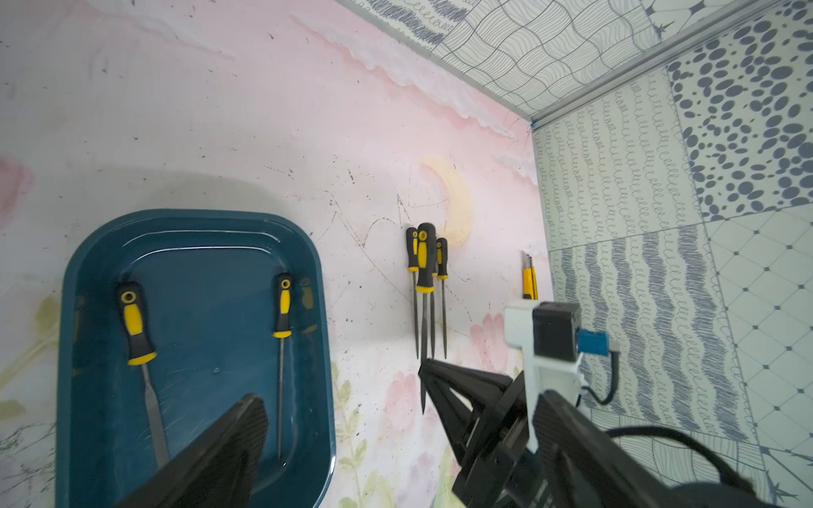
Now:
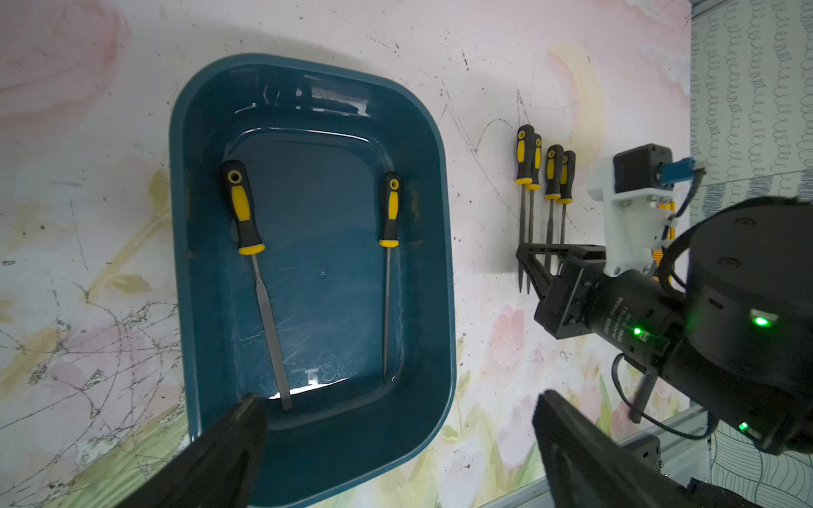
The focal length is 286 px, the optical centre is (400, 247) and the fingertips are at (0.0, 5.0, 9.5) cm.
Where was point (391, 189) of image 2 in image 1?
[283, 288]
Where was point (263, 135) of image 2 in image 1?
[159, 254]
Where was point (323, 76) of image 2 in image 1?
[218, 218]
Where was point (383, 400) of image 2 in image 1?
[278, 482]
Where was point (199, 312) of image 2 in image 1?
[79, 428]
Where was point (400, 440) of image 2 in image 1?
out of view
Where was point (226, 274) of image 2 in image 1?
[113, 386]
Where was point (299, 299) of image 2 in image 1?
[190, 399]
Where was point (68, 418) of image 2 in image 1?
out of view
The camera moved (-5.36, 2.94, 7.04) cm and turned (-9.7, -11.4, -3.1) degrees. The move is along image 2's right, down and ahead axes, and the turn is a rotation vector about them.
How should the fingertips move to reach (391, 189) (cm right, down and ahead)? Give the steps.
In image 1: (283, 288)
Lens distortion: small
Without the rotation = (283, 288) rotated by (9.7, 11.4, 3.1) degrees = (345, 234)
Disparity in x = 345 - 391 = -46 px
Pixels from centre = 345 - 400 = -55 px
Depth = (focal length * move right - pixels from centre * move ahead) / disparity = (286 * (-5.36) - (-55) * 7.04) / (-46) = (-1532.96 - (-387.2)) / (-46) = -1145.76 / (-46) = 24.9 cm
Right of the camera: about -0.8 cm
Down from the camera: about -4.7 cm
Offset = (right, down, depth) - fingertips = (-0.8, -4.7, 24.9) - (0.0, 5.0, 9.5) = (-0.8, -9.7, 15.4) cm
Is that point where the fingertips would close? no
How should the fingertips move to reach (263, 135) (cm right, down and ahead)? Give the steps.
In image 1: (159, 254)
Lens distortion: small, but non-square pixels can throw off triangulation
Estimated depth: about 21.3 cm
Right of the camera: about -10.3 cm
Down from the camera: about -7.8 cm
Offset = (right, down, depth) - fingertips = (-10.3, -7.8, 21.3) - (0.0, 5.0, 9.5) = (-10.3, -12.8, 11.8) cm
Is that point where the fingertips would close? no
